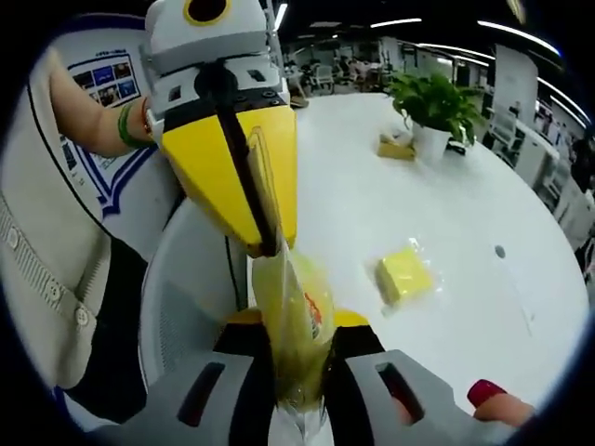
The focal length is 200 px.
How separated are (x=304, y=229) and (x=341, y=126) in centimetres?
67.4

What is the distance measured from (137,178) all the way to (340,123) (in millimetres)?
1671

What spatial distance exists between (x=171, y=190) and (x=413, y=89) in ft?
7.61

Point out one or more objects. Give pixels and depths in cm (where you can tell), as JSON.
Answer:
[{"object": "clear bag", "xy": [291, 321]}, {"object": "white table", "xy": [390, 204], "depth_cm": 46.4}]

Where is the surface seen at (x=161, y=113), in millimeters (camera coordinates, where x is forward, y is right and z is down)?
(66, -65, -50)

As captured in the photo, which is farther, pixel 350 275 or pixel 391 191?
pixel 391 191

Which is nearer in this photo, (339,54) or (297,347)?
(297,347)

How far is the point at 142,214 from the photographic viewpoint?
1.33m

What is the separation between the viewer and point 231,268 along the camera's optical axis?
401mm

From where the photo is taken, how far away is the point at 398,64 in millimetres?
3409

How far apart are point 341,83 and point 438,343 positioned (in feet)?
19.30

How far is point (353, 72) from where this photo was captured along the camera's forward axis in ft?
13.51

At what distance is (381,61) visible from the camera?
3555mm

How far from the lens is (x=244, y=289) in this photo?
367mm

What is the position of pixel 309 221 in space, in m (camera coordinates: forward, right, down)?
(0.466, 0.024, 0.005)

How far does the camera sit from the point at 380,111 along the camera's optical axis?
1.02m

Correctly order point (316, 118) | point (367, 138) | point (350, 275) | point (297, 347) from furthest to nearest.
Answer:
point (316, 118) → point (367, 138) → point (350, 275) → point (297, 347)

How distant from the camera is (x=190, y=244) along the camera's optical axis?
335 millimetres
